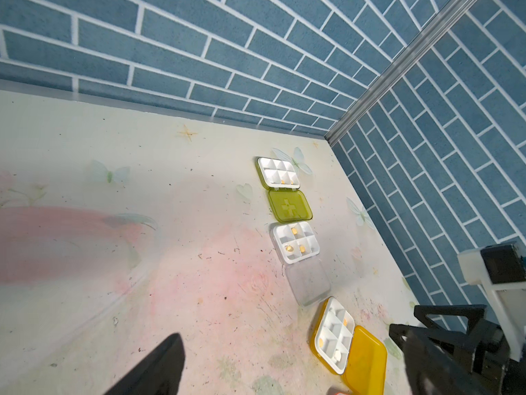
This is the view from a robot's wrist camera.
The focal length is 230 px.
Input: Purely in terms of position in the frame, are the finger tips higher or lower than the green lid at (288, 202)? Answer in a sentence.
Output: The finger tips are lower in the frame.
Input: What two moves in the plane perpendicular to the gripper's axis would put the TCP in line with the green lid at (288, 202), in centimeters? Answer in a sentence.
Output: Move the gripper 1.0cm left and 11.9cm down.
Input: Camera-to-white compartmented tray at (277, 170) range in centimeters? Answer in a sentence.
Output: I'd say 47.4cm.
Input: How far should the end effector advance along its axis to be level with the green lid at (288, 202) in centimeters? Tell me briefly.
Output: The green lid at (288, 202): 35.6cm.
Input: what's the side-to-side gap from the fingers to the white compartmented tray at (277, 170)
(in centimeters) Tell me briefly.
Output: Should be 3.3cm left.
